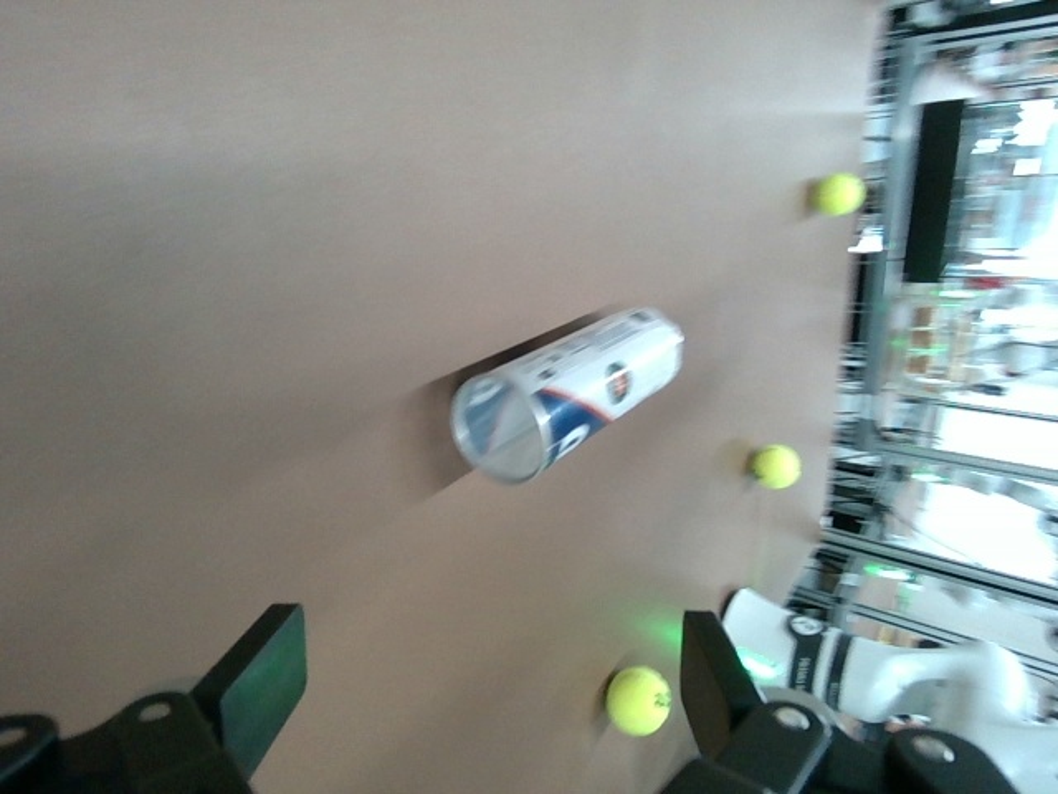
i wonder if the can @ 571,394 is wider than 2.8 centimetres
yes

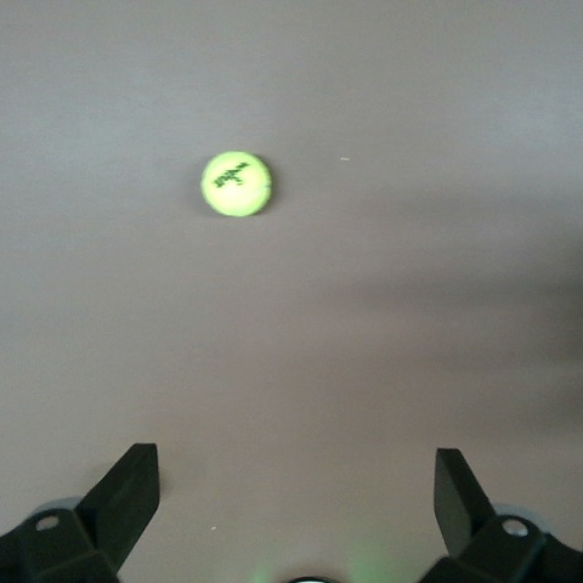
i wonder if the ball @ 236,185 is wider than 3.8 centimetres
yes

